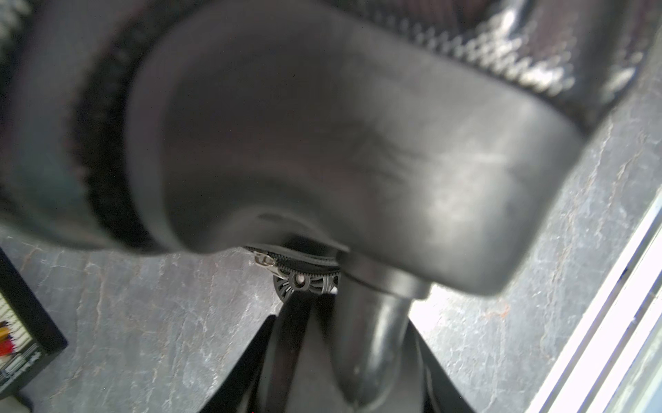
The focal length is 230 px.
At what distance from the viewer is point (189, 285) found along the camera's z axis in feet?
0.80

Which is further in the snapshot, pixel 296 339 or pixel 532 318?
pixel 532 318

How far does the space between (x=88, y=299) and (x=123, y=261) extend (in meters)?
0.05

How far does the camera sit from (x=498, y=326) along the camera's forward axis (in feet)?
0.77

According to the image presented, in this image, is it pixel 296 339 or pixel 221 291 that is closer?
pixel 296 339

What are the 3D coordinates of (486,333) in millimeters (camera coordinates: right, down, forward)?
(156, 126, 236)

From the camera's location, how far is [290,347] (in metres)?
0.06

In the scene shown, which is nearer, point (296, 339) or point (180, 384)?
point (296, 339)

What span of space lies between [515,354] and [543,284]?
73mm

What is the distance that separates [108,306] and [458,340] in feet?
1.21

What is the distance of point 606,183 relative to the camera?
0.24 meters

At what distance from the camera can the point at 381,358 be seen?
0.176 feet

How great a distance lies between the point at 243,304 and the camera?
242 mm

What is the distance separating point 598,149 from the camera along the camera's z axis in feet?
0.79

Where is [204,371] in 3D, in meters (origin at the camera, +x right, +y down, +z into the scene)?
(-0.133, 0.165, 0.240)

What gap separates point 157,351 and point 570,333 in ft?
1.39

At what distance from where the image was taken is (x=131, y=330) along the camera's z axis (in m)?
0.24
